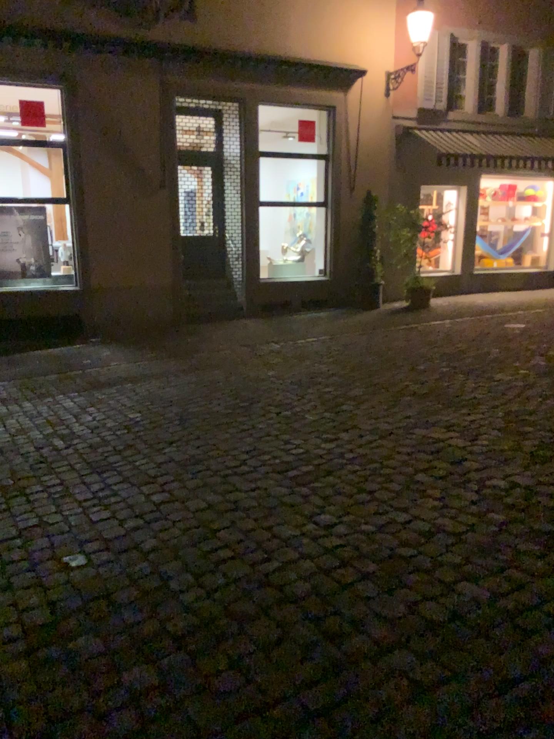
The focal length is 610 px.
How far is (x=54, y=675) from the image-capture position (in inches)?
88.3

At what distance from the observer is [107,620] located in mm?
2555

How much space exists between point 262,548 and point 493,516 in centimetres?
124

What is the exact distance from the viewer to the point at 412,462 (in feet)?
13.5

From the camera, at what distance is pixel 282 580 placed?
2.76 m

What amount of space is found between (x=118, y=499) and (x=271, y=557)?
1.24 meters

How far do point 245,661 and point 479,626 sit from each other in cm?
90

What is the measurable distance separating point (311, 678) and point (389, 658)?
0.98ft

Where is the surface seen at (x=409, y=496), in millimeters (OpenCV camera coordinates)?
(783, 790, 3572)

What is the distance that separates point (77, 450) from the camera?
186 inches

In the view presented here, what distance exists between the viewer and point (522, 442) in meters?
4.35

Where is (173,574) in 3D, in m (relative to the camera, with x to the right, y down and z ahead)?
(-0.48, 1.00, 2.86)

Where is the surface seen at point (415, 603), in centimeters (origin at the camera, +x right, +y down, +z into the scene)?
(58, 100, 253)

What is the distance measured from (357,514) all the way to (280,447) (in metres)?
1.25

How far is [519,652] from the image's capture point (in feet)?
7.17

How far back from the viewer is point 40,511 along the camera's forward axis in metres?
3.65

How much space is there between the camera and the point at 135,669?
88.3 inches
